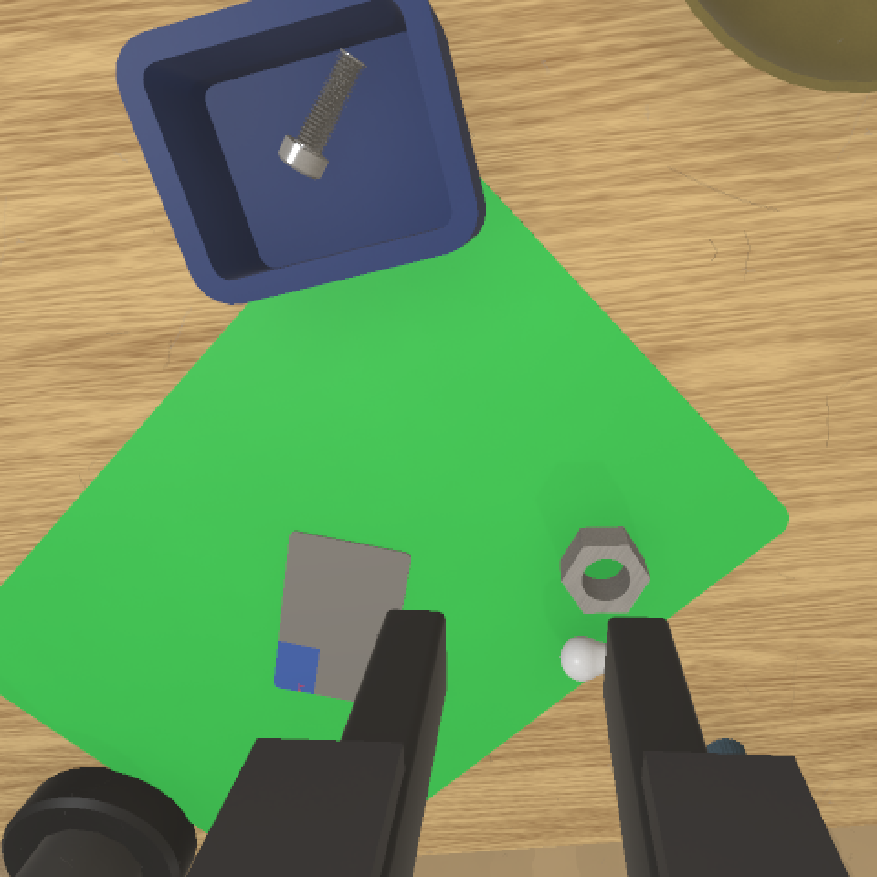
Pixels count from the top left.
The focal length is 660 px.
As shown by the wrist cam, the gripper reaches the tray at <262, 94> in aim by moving up.
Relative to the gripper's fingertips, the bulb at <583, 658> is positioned 24 mm right, 89 mm down and 111 mm forward.
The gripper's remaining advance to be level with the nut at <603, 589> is 120 mm.
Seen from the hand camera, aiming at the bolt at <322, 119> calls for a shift up.
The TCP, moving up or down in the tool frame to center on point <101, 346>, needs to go 44 mm up.
